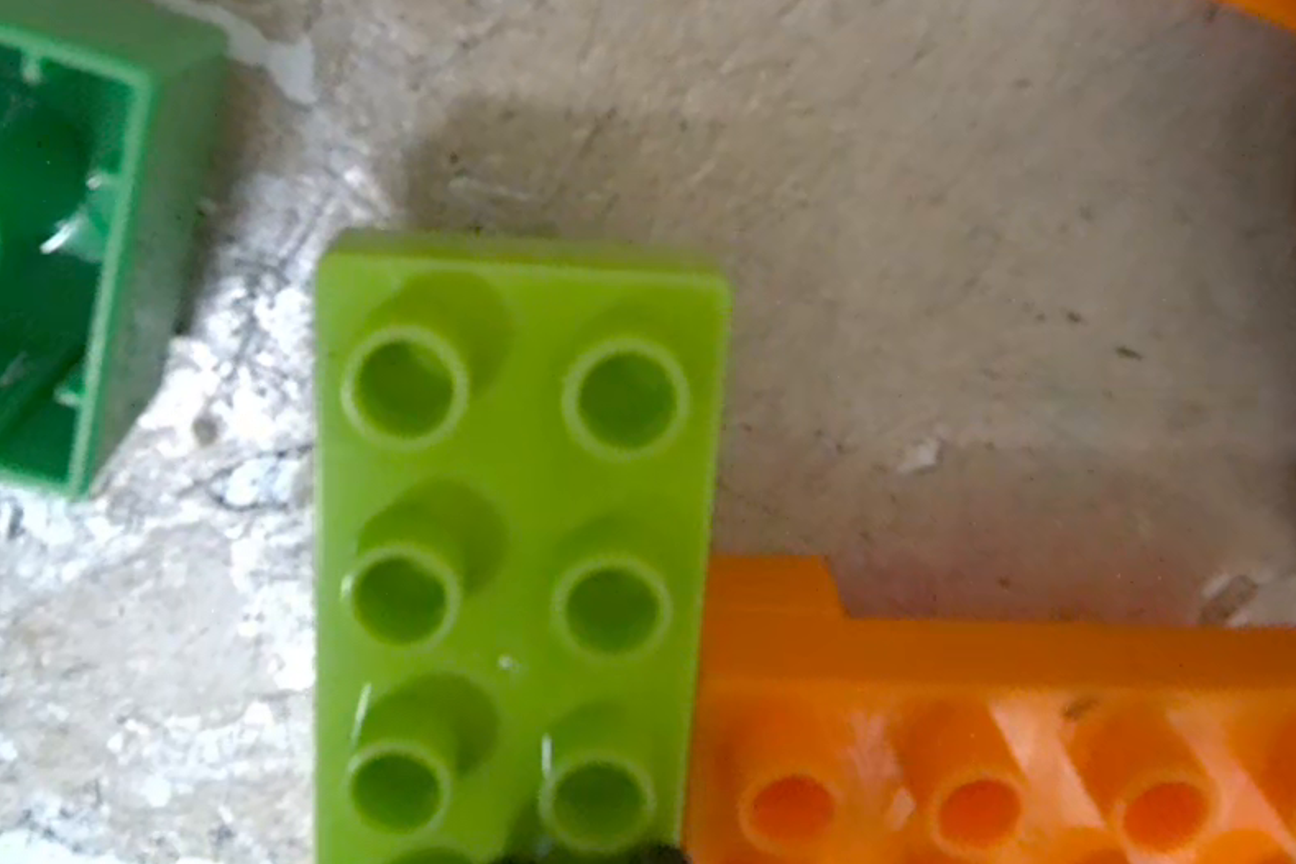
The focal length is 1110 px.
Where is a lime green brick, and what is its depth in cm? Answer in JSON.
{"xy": [526, 370], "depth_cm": 8.3}
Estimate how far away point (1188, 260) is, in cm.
10.4
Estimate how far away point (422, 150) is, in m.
0.099
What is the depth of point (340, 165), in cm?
9.9
